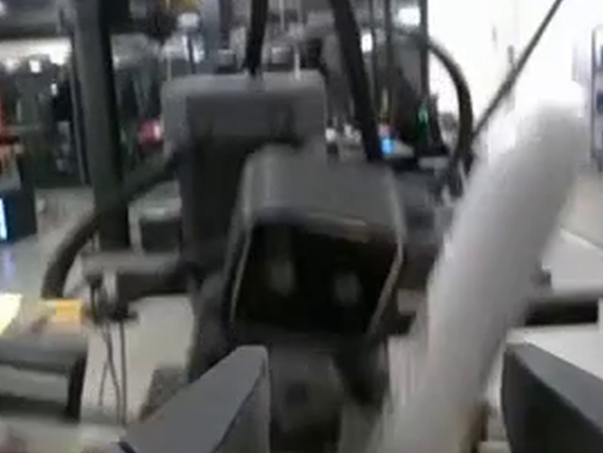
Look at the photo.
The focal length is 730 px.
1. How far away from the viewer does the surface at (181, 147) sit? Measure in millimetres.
260 millimetres
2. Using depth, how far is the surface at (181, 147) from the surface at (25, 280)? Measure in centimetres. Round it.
479 centimetres
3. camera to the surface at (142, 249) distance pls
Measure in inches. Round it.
41 inches
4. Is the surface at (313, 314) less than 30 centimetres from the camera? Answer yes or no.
Yes
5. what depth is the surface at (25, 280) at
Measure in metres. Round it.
4.71 metres
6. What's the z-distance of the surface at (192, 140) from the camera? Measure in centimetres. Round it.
26 centimetres
